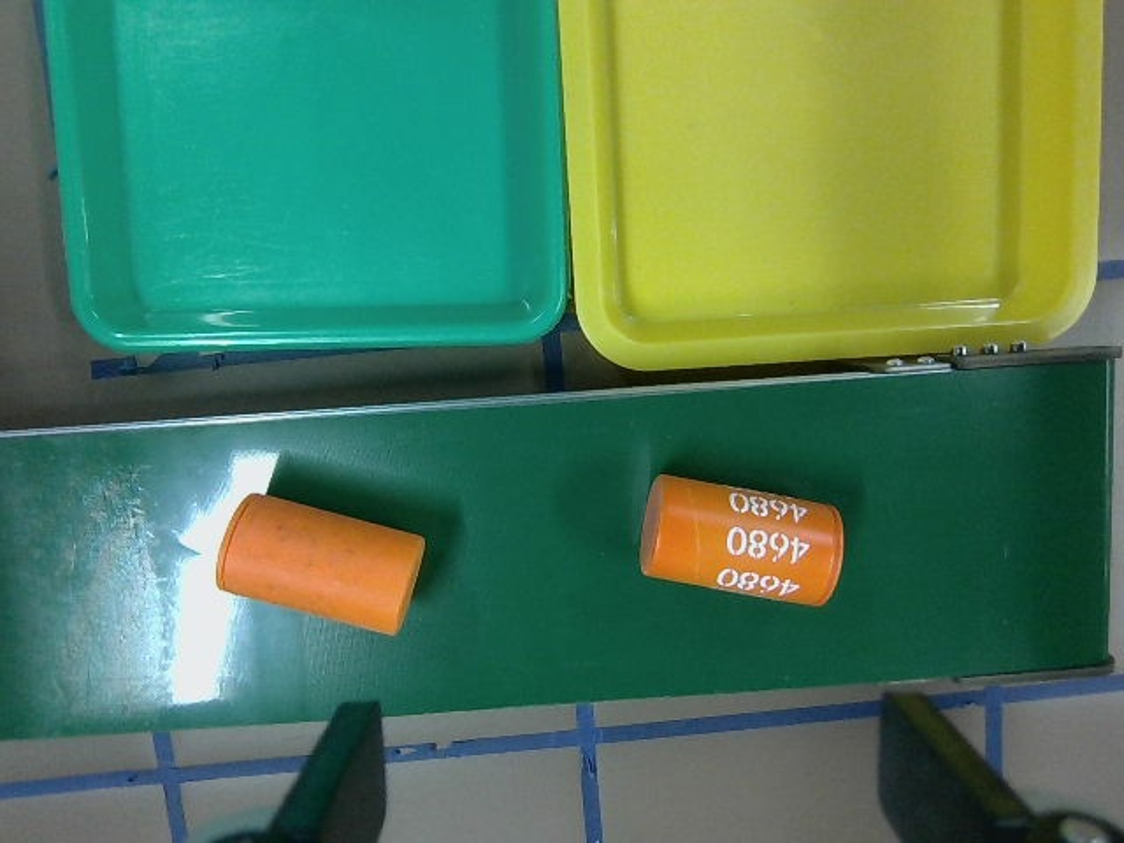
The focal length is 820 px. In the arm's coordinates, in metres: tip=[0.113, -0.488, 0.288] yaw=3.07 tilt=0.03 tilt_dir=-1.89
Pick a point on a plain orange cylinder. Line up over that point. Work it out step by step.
Plain orange cylinder: at (290, 554)
Going straight down, the gripper lands at: (588, 505)
Error right in the image ≈ -0.134 m
Error up in the image ≈ -0.015 m
Image right, in the arm's axes = (cos(yaw), sin(yaw)) = (cos(3.07), sin(3.07)) = (-0.997, 0.072)
Image up, in the arm's axes = (-sin(yaw), cos(yaw)) = (-0.072, -0.997)
Move = error right × image right + error up × image up = -0.134 × (-0.997, 0.072) + (-0.015) × (-0.072, -0.997) = (0.135, 0.005) m
New position = tip + move = (0.113, -0.488) + (0.135, 0.005) = (0.248, -0.483) m
Length of the move = √(0.135² + 0.005²) = 0.135 m
Lined up already (within 0.02 m)? 0.135 ≥ 0.02, so no
